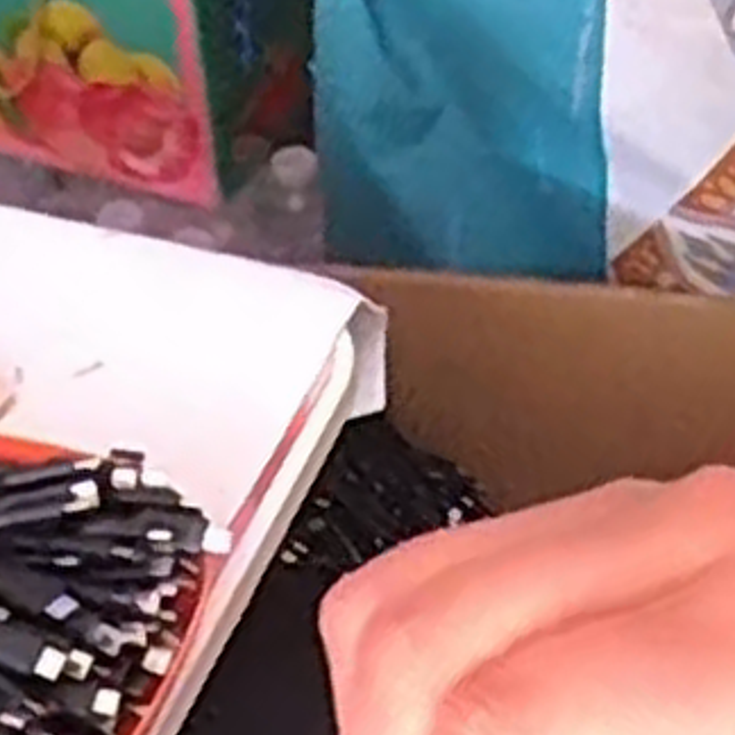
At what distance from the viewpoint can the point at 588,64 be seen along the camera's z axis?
0.751m

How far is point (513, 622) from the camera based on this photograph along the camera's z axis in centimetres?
19.6

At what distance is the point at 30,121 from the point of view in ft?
3.446

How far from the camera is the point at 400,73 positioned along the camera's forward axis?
2.643ft

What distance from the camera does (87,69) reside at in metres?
0.992

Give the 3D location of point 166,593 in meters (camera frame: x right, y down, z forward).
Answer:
(-0.054, 0.061, 0.408)

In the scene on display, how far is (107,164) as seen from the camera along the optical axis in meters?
1.056

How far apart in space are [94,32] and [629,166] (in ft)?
1.228

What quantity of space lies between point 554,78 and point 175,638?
44.2 centimetres

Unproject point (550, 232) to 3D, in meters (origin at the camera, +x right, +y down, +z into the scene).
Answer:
(0.105, -0.077, 0.869)

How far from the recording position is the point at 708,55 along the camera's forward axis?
0.711 m

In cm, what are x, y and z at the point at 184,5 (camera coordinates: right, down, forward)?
(-11.0, -21.9, 93.7)

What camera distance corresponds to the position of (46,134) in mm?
1054

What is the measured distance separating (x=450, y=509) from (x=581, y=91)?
0.241 m

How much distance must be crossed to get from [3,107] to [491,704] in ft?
3.059

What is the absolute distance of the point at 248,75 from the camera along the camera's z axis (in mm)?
1050

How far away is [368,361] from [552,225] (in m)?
0.311

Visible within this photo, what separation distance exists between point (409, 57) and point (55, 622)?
47.9cm
